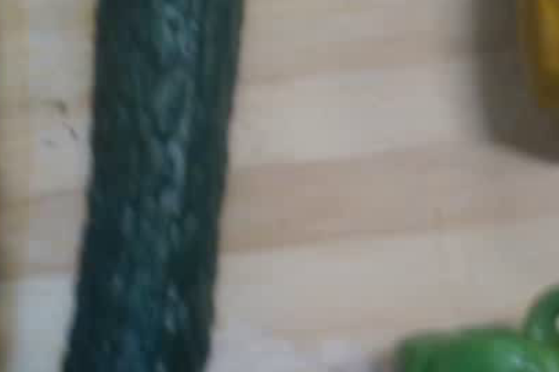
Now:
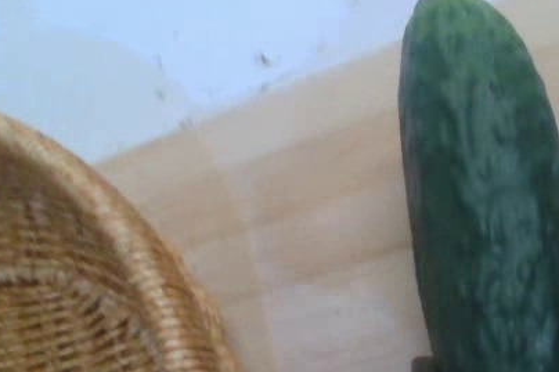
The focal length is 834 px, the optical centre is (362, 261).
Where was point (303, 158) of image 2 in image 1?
out of view
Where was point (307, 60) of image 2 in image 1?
out of view
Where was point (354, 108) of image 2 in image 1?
out of view
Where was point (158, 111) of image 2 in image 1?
out of view
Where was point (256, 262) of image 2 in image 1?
out of view
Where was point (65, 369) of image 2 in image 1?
out of view
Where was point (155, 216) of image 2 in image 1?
out of view
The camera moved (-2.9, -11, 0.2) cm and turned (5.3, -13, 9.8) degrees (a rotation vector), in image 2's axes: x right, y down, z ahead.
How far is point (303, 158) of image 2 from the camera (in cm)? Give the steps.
Match in image 1: out of view, so can't triangulate
Depth ≈ 28.8 cm
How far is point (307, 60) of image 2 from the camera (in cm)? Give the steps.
Match in image 1: out of view, so can't triangulate
Depth ≈ 29.6 cm
